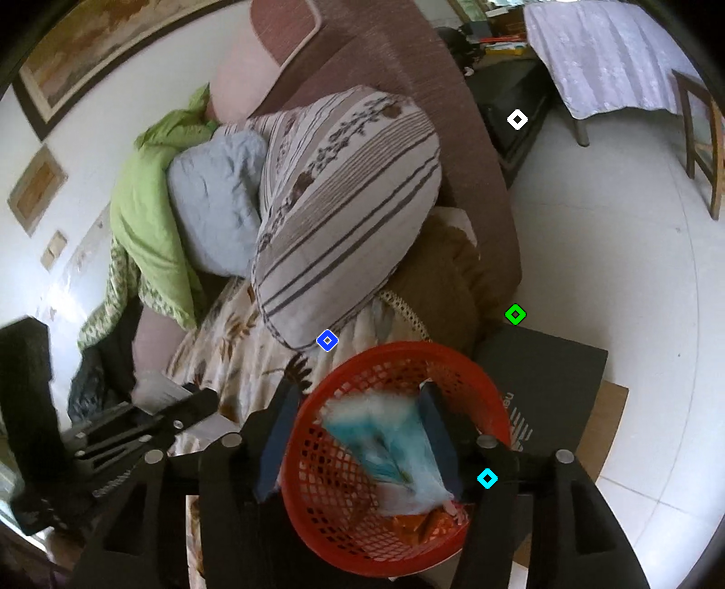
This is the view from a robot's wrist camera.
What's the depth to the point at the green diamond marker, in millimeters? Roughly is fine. 657 mm
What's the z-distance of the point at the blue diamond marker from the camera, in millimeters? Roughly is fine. 336 mm
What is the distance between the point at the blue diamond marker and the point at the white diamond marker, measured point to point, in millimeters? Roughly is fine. 1125 mm
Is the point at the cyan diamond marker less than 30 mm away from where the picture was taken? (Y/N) N
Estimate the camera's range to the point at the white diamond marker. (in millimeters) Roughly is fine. 764 mm
